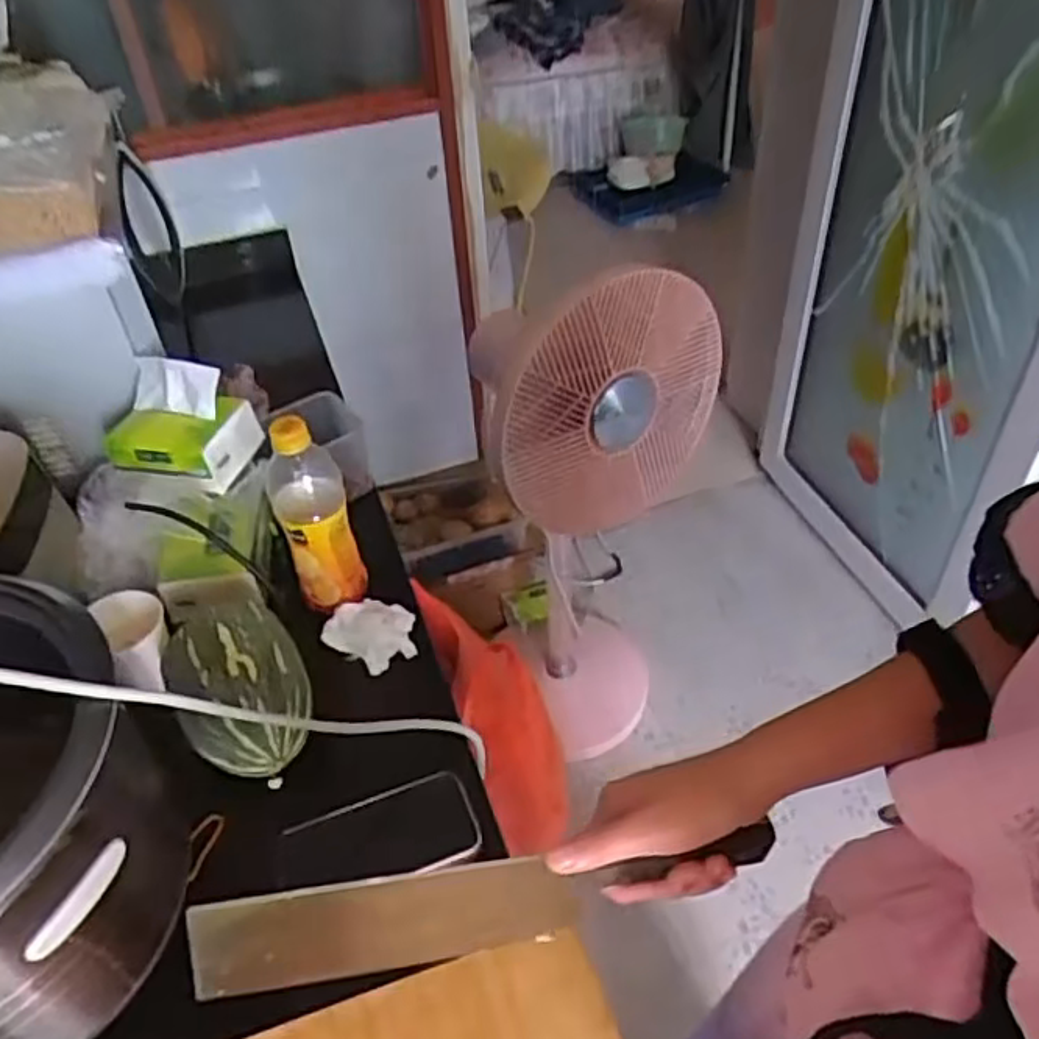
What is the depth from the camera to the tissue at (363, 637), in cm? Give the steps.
Edge pixels: (320, 640), (412, 640)
Physical span across the line of sight ≈ 8.3 cm
Apparent span = 412 - 320 = 92 px
Focal length ≈ 870 px
Distance = focal length · physical span / apparent span = 870 · 8.3 / 92 = 78.5 cm
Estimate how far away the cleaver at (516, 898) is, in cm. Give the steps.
Edge pixels: (190, 946), (761, 860)
Physical span across the line of sight ≈ 31.4 cm
Apparent span = √((761 - 190)² + (946 - 860)²) = 577 px
Distance = focal length · physical span / apparent span = 870 · 31.4 / 577 = 47.3 cm
